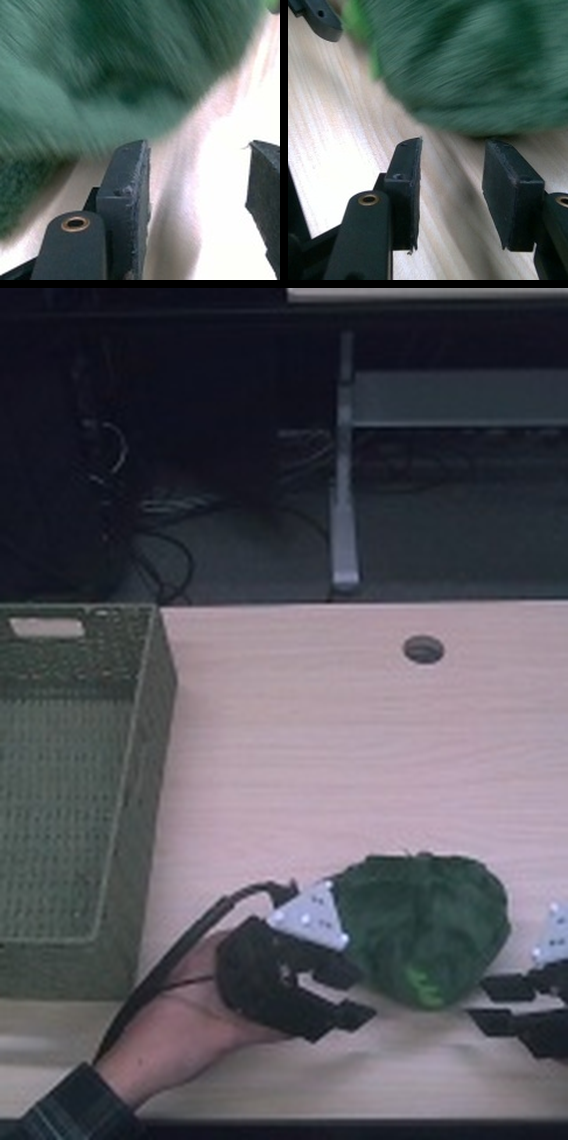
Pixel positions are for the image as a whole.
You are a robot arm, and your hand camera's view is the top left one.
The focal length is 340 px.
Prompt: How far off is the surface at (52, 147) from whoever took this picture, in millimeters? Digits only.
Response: 111

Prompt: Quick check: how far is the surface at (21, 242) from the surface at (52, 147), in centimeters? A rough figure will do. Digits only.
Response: 4

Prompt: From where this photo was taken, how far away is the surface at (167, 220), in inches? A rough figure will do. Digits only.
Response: 5

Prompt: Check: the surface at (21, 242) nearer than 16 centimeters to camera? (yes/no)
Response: yes

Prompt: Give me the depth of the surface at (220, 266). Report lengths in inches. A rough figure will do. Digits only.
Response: 5

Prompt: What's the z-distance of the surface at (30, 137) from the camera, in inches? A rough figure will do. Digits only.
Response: 4

